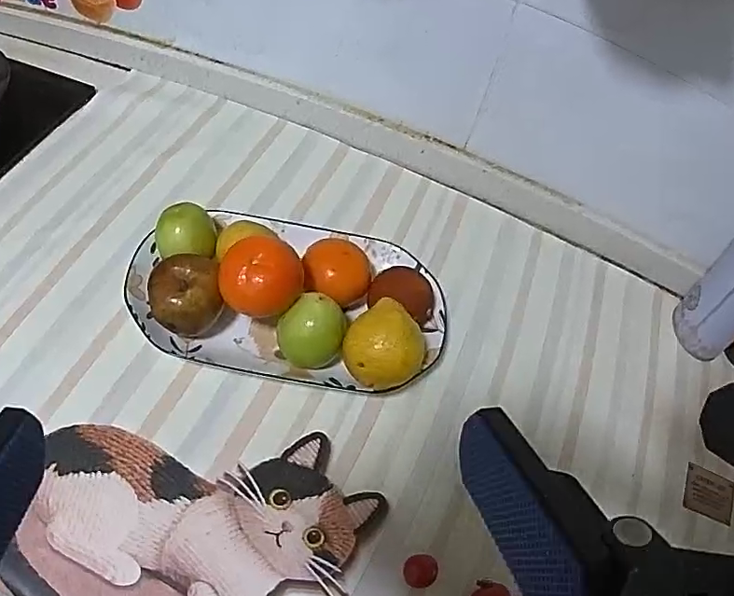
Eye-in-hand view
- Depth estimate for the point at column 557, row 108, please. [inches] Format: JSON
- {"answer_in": 20.5}
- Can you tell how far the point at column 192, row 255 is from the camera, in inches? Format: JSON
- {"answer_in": 17.1}
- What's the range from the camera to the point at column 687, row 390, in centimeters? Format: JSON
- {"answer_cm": 54.3}
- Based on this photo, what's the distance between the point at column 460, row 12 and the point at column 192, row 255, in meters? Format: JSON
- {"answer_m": 0.326}
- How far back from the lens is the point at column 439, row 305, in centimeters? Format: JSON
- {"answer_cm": 50.3}
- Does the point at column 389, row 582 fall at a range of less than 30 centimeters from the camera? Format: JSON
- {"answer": false}
